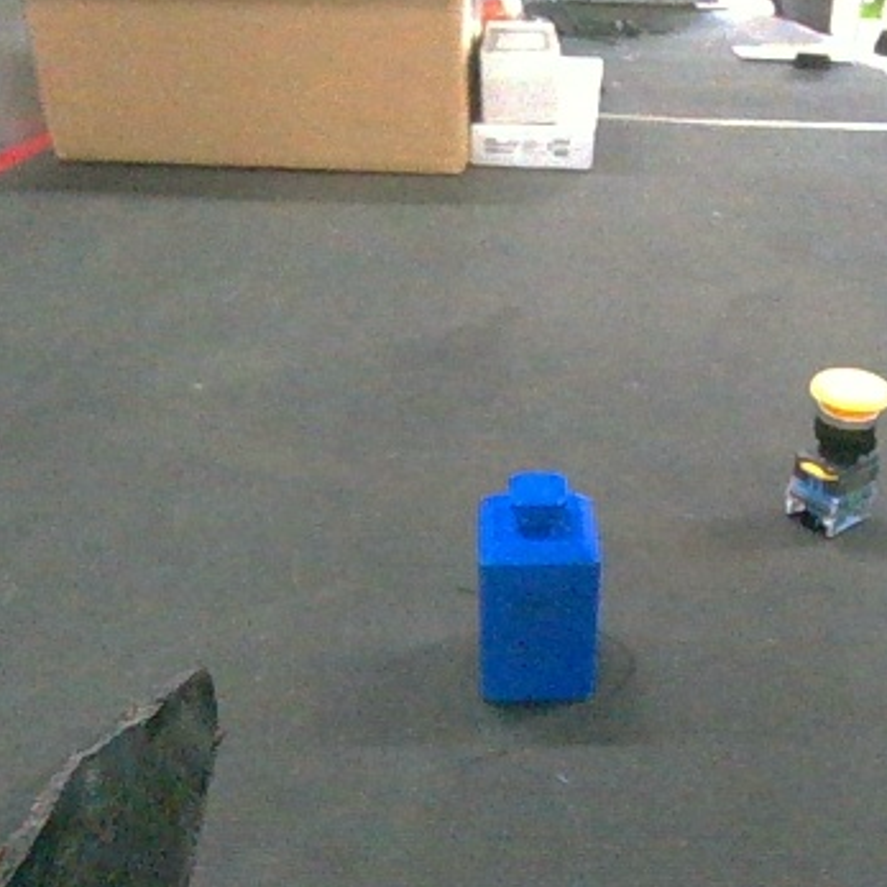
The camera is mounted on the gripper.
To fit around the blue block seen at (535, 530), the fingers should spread 45 millimeters.
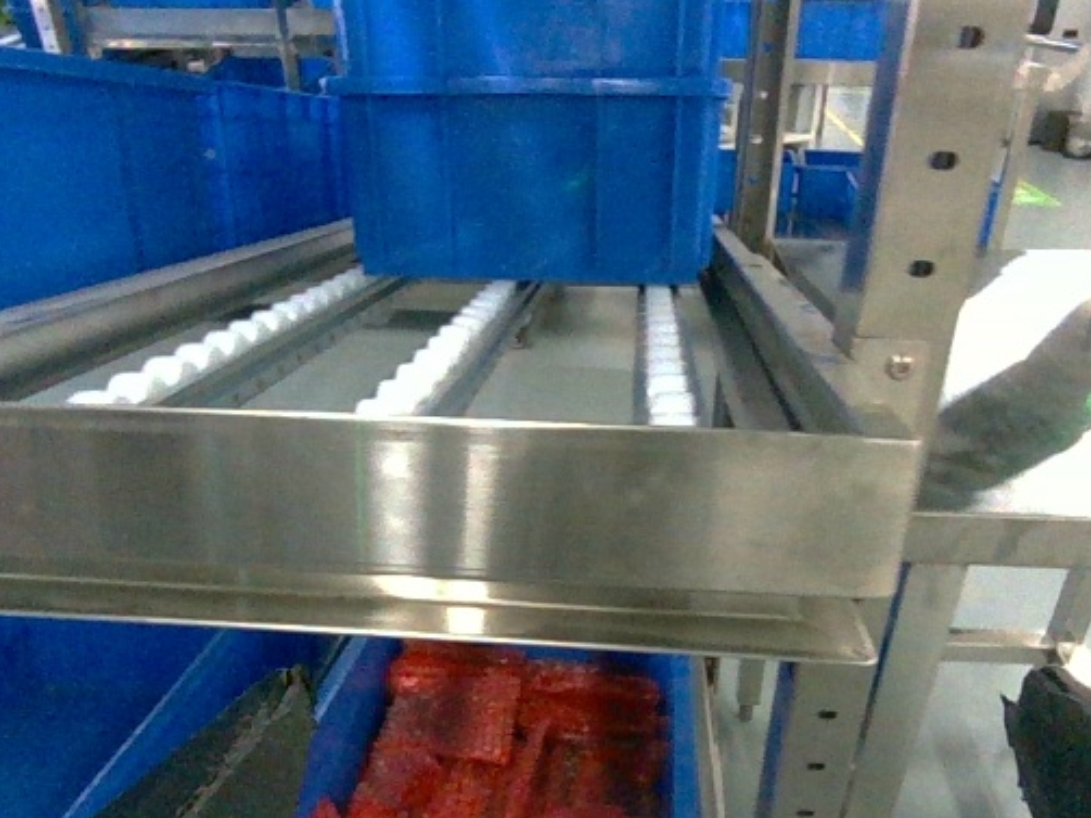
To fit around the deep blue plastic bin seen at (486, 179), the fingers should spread 163 millimeters.
